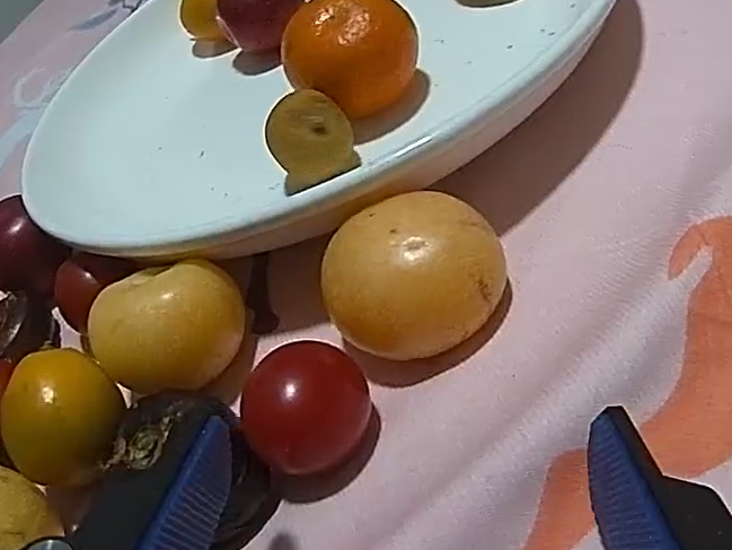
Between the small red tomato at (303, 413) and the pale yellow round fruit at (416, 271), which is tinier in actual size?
small red tomato
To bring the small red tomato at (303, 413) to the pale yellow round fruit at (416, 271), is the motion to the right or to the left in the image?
right
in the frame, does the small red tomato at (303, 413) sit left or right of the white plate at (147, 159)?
right
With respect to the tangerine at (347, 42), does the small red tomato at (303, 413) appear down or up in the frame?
down
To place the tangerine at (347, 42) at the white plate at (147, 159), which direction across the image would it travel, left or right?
left
